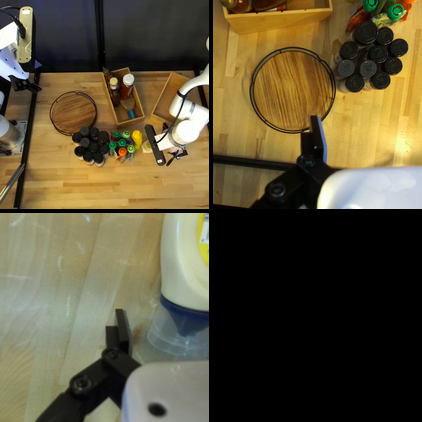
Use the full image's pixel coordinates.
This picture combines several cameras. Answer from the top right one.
[request] Estimate the true distance between the jars at (378, 53) and the round rack at (289, 91). (in cm) Reply in plain English.
[reply] My estimate is 24.9 cm.
[request] depth from camera for the jars at (378, 53)
(in cm) Reply in plain English.
[reply] 51.9 cm.
[request] Under 94 cm from the camera, the surface at (278, 111)?
[reply] yes
[request] How far do you reckon the surface at (220, 131) is from the surface at (394, 150)? (in cm) Reply in plain English.
[reply] Roughly 52.9 cm.
[request] Estimate, in the real 3D scene, the distance from the surface at (333, 66) to the surface at (278, 111). (in cm) Reply in plain English.
[reply] Approximately 21.4 cm.
[request] Could you estimate how far the round rack at (289, 91) is from the camera? (in cm) Reply in plain English.
[reply] It's about 58.2 cm away.
[request] From this vantage point, how far off is the surface at (220, 131)? (in cm) Reply in plain English.
[reply] 58.8 cm.
[request] Give the depth of the surface at (357, 192) relative to the camera. (in cm) Reply in plain English.
[reply] It's 7.3 cm away.
